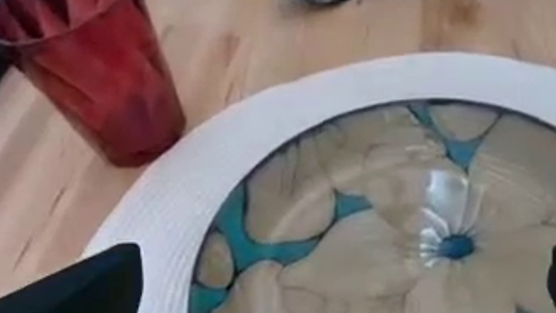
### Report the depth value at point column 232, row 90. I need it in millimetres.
Roughly 410 millimetres.

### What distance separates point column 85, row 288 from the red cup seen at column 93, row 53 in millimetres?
Estimated: 255 millimetres.

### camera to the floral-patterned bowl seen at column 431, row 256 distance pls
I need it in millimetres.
Its depth is about 272 millimetres.

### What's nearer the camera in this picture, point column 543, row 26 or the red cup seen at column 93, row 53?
The red cup seen at column 93, row 53 is nearer.

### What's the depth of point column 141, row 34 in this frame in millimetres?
It's about 331 millimetres away.

